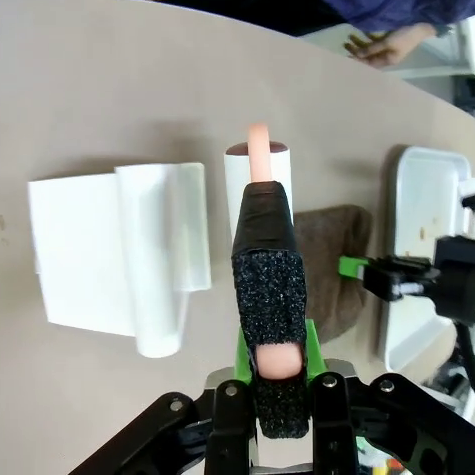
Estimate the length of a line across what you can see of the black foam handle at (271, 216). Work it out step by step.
True size ≈ 1.7 cm
Opposite edges: (239, 218), (290, 215)
Size in pixels = √((290 - 239)² + (218 - 215)²) = 51 px
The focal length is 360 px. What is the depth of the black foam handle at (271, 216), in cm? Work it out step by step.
Depth = focal length · true size / size in pixels = 360 · 1.7 / 51 = 12.0 cm
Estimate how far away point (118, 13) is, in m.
0.219
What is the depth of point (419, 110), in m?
0.524
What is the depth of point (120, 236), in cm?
19.4
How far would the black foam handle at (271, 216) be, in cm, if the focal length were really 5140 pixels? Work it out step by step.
Depth = focal length · true size / size in pixels = 5140 · 1.7 / 51 = 171.3 cm
